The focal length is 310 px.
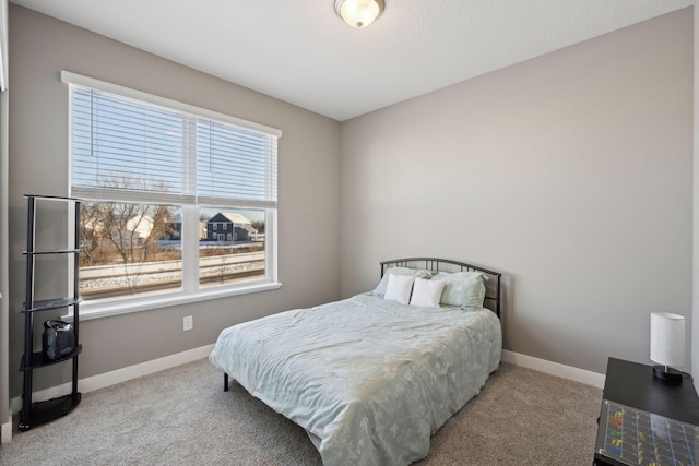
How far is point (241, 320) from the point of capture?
11.0 feet

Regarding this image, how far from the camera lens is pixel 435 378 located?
1.88m

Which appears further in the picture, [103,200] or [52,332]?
[103,200]

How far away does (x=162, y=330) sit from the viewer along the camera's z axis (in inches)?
110

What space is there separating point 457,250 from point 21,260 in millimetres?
3590

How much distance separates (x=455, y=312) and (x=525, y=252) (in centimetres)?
86

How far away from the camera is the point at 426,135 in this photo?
351 centimetres

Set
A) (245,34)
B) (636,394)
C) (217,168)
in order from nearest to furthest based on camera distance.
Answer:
1. (636,394)
2. (245,34)
3. (217,168)

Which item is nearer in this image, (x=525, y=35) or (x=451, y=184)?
(x=525, y=35)

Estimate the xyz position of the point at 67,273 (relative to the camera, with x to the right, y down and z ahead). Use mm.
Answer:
(-2123, 304, 2332)

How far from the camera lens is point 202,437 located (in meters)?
1.89

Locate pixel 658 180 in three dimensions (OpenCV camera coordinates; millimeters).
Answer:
(2235, -380, 2246)

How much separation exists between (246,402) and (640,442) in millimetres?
2179

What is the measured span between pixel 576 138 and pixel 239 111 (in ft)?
10.4

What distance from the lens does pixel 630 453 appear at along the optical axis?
1046 mm

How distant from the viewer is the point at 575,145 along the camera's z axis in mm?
2570

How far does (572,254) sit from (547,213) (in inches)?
15.6

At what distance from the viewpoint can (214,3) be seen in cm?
211

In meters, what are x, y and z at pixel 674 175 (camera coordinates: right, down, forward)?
(2.29, -0.41, 2.19)

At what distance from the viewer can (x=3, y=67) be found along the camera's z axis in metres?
1.69

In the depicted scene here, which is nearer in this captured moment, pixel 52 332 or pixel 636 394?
pixel 636 394

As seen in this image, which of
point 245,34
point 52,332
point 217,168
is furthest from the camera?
point 217,168

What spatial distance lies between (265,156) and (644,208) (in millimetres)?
3472
